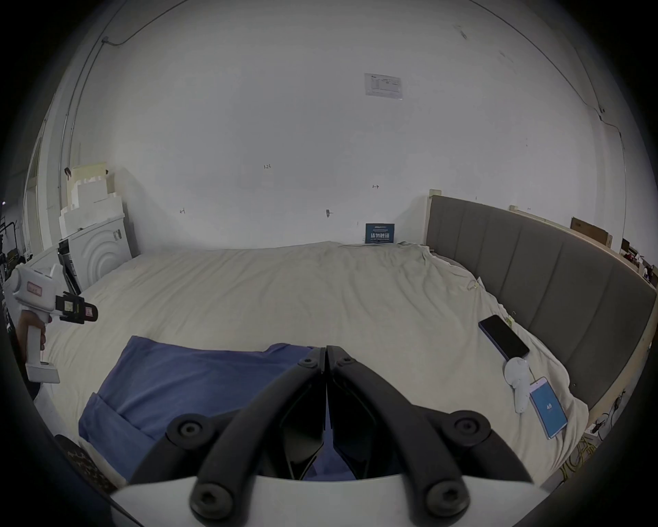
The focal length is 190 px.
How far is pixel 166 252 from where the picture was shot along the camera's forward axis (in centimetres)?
108.1

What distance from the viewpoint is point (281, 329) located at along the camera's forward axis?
462 millimetres

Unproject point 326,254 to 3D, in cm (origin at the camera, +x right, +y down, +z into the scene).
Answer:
(-1.6, -4.7, 94.5)

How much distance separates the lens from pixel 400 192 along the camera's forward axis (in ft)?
3.441

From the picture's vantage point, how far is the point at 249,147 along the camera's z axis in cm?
92.7

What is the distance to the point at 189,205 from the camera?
1.035 meters

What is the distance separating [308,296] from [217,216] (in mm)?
895

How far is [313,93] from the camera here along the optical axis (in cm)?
81.3

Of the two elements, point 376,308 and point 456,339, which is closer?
point 456,339

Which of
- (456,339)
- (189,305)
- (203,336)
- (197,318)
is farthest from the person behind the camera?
(189,305)

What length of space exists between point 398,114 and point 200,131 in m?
1.205

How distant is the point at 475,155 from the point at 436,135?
0.332 metres

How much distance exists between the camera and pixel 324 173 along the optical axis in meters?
1.006

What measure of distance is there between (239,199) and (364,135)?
809mm

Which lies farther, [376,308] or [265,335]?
[376,308]

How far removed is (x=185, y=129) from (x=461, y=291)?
1.711 meters

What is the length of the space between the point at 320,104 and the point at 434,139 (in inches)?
27.53

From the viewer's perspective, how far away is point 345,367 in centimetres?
8.1

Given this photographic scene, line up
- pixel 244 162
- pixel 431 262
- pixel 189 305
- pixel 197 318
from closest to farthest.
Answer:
1. pixel 197 318
2. pixel 189 305
3. pixel 431 262
4. pixel 244 162

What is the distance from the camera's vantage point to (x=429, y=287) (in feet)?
1.980

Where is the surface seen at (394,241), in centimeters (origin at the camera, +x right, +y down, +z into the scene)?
(40.7, -14.1, 116.0)

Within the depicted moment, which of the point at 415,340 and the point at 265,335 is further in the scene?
the point at 265,335

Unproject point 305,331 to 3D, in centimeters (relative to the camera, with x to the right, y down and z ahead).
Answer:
(-5.8, 16.5, 45.9)
